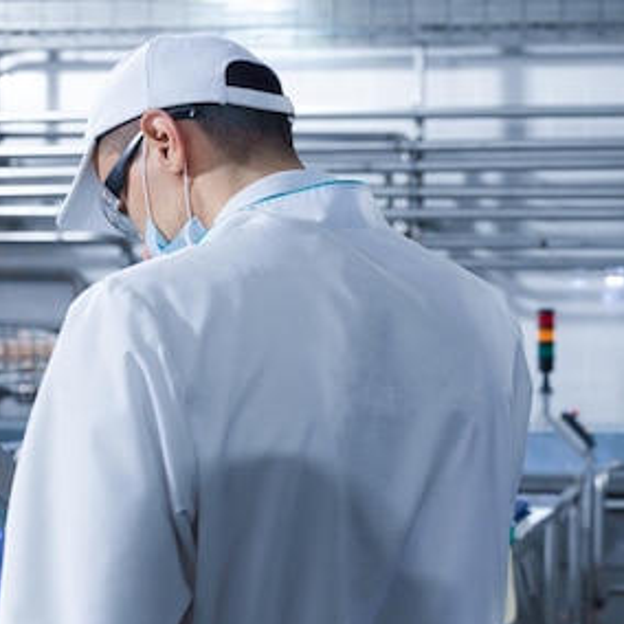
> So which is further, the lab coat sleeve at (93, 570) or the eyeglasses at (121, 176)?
eyeglasses
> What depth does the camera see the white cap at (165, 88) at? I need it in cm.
185
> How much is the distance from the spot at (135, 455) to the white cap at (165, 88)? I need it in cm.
43
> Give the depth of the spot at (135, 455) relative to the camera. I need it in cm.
163
